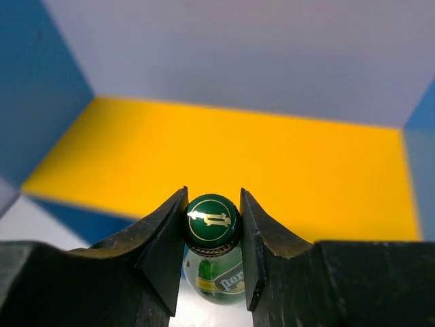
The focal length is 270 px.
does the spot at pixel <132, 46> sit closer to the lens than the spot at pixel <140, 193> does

no

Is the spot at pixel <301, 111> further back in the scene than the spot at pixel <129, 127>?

yes

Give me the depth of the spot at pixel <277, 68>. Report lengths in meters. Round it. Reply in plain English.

The spot at pixel <277, 68> appears at a camera distance of 0.47 metres.

